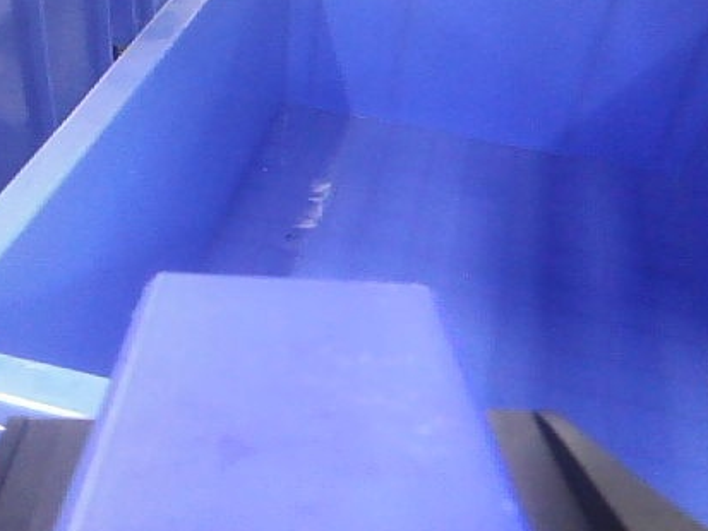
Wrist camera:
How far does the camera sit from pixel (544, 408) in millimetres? 466
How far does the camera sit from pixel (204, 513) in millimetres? 75
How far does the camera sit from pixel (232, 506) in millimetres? 75
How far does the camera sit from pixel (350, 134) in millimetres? 645
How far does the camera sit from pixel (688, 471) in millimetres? 440
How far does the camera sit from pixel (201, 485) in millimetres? 77
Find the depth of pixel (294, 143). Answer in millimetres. 629
